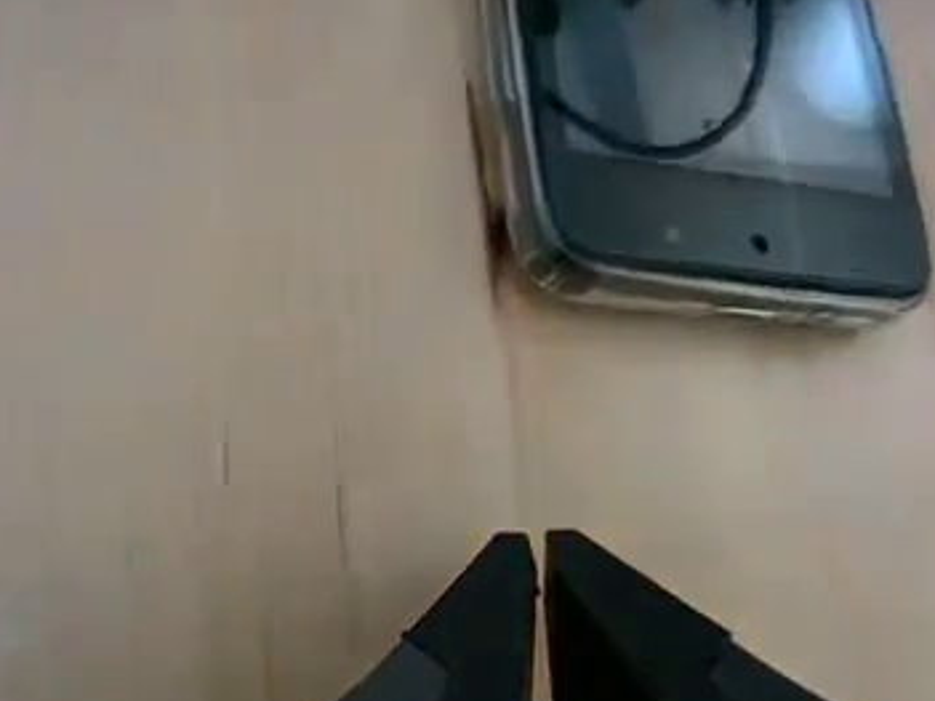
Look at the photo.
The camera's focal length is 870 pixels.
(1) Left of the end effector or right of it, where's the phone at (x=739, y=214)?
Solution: From the hand's current position, the phone at (x=739, y=214) is to the right.
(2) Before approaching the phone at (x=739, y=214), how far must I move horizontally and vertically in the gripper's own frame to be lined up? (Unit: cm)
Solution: In the gripper's frame, pointing the fingers straight at the phone at (x=739, y=214) calls for a shift of 4.0cm right and 3.9cm up.
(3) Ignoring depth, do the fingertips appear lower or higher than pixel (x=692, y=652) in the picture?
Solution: The fingertips are higher in the picture.
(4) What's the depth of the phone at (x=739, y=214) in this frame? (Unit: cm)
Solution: Along the camera's viewing axis, the phone at (x=739, y=214) is 14.2cm out.
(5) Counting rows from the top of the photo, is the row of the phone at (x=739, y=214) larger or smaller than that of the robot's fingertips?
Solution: The row number is smaller for the phone at (x=739, y=214).
